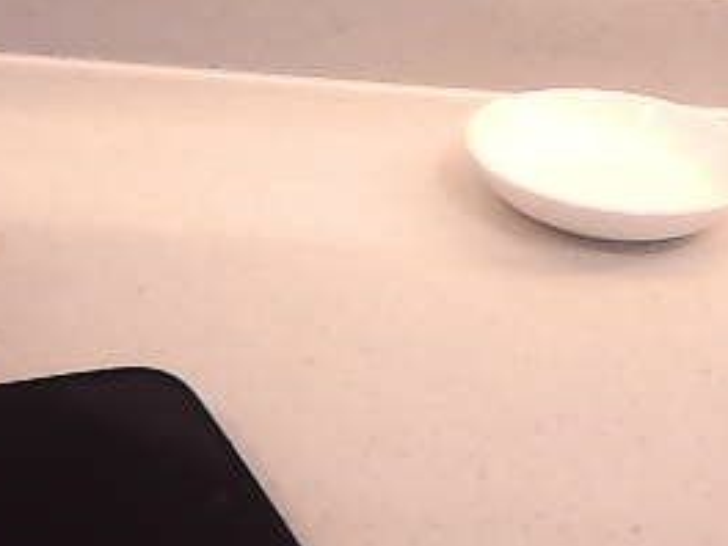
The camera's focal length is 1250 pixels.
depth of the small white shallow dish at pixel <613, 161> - 445 millimetres
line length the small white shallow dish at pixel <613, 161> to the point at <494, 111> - 46 millimetres
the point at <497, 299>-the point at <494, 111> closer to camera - The point at <497, 299>
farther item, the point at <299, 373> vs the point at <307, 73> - The point at <307, 73>
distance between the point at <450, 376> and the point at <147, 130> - 184 millimetres
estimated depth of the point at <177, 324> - 348 millimetres
